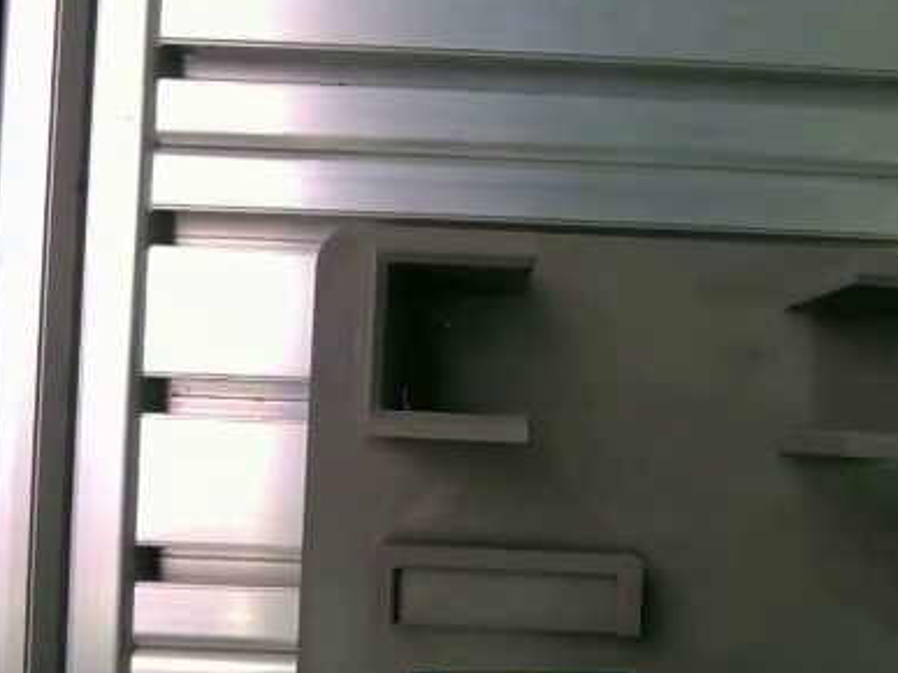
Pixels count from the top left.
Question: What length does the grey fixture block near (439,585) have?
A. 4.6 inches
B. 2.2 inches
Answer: B

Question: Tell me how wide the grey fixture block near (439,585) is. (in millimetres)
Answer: 17 millimetres

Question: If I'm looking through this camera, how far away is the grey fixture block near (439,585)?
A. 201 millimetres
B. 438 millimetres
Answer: A

